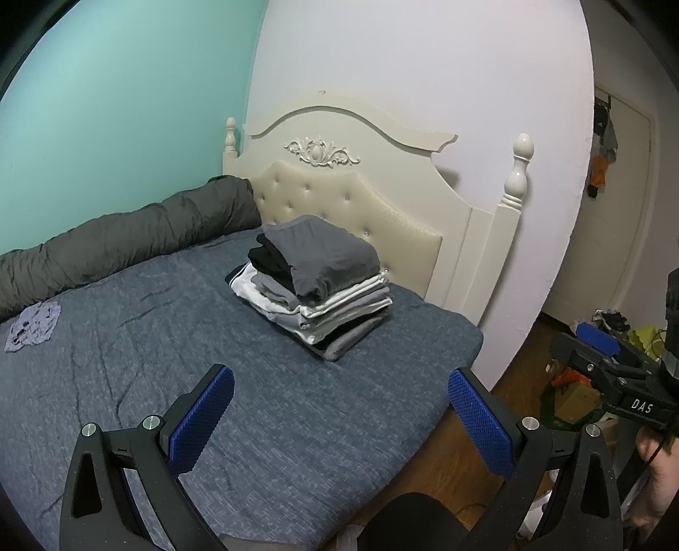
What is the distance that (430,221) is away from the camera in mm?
731

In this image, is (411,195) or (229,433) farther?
(411,195)

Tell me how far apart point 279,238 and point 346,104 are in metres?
0.558

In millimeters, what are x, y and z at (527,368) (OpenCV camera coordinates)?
(1113, 475, 1233)

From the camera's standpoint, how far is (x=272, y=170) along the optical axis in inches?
41.34

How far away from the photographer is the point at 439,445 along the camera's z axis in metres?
0.869

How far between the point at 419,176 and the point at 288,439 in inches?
29.18

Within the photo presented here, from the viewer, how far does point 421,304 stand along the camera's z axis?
76.2 centimetres

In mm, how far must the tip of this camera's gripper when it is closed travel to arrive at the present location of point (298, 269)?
356

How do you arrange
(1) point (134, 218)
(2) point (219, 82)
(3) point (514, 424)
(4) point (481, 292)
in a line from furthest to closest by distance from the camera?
(2) point (219, 82)
(1) point (134, 218)
(4) point (481, 292)
(3) point (514, 424)

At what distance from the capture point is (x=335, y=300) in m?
0.526

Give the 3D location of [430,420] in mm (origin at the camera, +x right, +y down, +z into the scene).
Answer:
(181, 266, 466)

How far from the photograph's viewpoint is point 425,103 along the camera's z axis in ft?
2.179

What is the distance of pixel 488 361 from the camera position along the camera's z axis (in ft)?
2.742

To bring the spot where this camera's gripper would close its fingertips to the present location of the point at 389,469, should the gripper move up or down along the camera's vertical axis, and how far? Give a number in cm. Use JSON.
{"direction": "down", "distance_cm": 27.9}

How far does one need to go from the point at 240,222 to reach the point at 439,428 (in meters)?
1.258

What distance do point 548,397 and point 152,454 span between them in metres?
1.571

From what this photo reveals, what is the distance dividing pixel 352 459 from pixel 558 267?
2.473ft

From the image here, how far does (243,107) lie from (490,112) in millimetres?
1305

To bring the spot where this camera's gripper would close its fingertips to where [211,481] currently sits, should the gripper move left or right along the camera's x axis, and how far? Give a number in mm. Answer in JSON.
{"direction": "left", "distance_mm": 214}

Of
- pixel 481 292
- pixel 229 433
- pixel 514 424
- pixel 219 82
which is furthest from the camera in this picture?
pixel 219 82

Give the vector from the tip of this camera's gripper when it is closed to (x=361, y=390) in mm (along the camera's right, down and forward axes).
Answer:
(42, 173, 382)

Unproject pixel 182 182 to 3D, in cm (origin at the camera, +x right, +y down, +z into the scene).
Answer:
(-86.4, -58.2, 114.9)

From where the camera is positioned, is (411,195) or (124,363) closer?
(124,363)

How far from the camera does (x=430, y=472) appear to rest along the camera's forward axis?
769 millimetres

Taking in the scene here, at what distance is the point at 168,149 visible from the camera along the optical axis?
0.992m

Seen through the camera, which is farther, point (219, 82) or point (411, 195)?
point (219, 82)
